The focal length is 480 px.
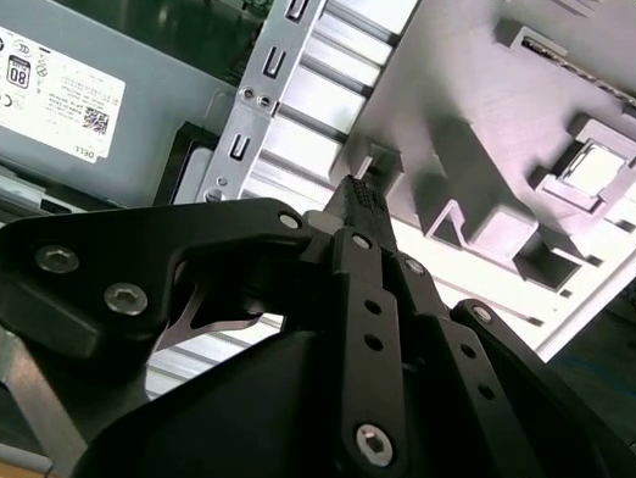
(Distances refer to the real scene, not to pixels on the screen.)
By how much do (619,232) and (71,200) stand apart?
416 mm

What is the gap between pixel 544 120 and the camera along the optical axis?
0.353 metres

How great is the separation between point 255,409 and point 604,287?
0.459 metres

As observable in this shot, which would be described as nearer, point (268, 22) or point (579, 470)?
point (579, 470)

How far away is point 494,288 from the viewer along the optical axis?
0.445 metres

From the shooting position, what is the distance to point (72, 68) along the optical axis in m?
0.197

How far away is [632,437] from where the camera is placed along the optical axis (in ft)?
5.987

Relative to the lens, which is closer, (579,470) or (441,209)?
(579,470)

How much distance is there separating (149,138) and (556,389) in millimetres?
183

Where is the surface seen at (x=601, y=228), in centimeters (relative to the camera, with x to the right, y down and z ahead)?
(24.2, -0.9, 40.7)

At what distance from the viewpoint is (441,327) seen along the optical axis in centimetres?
9.9

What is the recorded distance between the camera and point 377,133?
14.39 inches

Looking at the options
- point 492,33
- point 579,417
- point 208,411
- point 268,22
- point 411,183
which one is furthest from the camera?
point 411,183

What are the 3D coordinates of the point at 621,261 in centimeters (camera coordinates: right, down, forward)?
(27.0, 2.0, 42.4)

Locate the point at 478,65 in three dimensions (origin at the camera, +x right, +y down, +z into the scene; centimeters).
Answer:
(11.2, -12.1, 33.5)

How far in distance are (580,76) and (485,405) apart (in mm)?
328

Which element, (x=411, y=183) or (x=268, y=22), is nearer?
(x=268, y=22)

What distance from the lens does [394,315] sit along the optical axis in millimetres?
95

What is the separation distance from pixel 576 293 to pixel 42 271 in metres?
0.468

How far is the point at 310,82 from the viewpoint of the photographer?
35.2 centimetres

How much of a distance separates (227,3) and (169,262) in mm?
286

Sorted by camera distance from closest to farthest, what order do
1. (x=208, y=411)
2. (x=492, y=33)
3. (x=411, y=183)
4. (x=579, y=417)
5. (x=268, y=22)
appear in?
(x=208, y=411), (x=579, y=417), (x=268, y=22), (x=492, y=33), (x=411, y=183)

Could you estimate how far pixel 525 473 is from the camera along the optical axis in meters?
0.068
